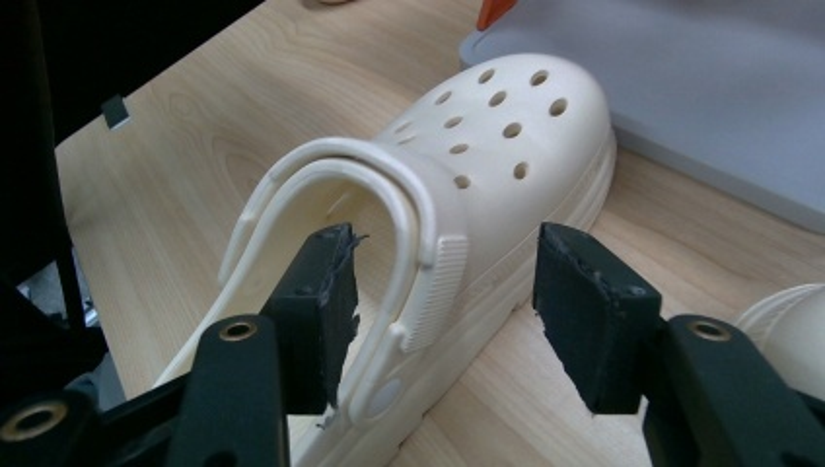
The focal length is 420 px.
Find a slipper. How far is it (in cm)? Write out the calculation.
Location: (489, 164)
Edges: (288, 154), (494, 332)
Apparent span = √((494 - 288)² + (332 - 154)²) = 272 px
True span ≈ 11.4 cm
Depth = focal length · true span / apparent span = 420 · 11.4 / 272 = 17.6 cm
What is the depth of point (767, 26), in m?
0.236
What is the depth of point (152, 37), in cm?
43.8
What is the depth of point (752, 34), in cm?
23.6
